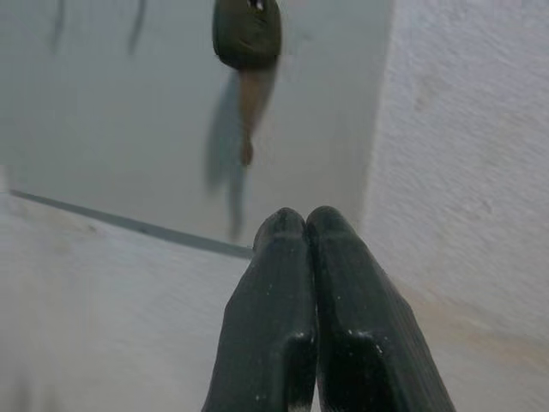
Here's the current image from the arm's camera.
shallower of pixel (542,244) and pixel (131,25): pixel (542,244)
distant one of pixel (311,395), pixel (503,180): pixel (503,180)
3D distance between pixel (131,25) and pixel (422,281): 8.7in
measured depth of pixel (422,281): 7.7in
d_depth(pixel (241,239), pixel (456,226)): 1.7in
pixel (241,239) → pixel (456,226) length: 4.9in
